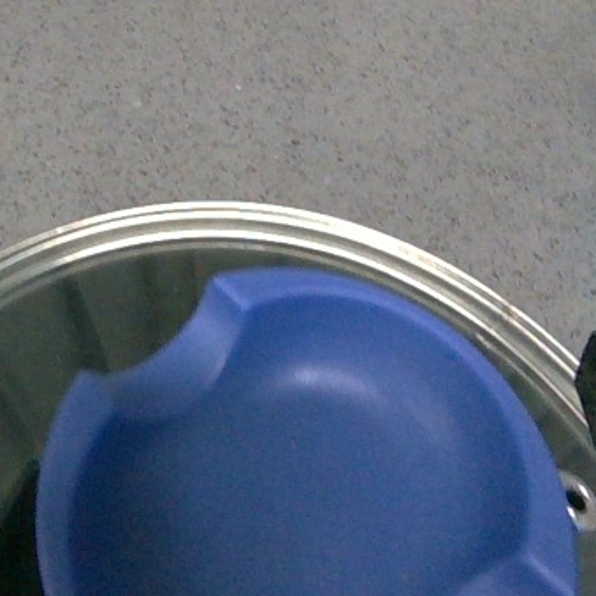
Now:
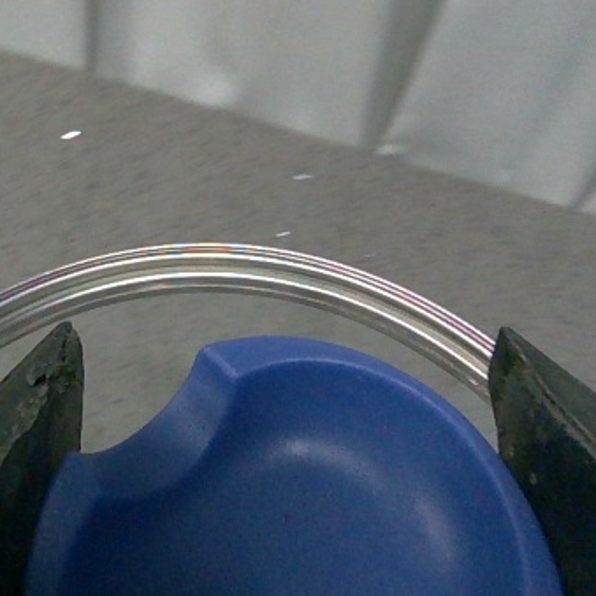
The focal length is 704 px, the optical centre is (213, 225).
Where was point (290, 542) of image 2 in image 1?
moved
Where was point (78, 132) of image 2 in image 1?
out of view
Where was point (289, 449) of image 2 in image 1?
moved
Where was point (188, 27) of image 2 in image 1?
out of view
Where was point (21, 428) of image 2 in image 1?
on the gripper
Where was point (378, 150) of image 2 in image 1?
out of view
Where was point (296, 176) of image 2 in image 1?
out of view
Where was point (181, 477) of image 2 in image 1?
on the gripper
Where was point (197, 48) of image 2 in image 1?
out of view
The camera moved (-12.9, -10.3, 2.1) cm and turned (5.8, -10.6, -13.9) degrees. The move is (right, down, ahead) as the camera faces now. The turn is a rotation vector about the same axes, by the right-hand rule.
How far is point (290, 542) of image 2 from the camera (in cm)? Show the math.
In image 1: it moved, so can't triangulate
Depth: about 8.0 cm
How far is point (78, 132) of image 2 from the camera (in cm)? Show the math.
In image 1: out of view, so can't triangulate
Depth: about 41.0 cm
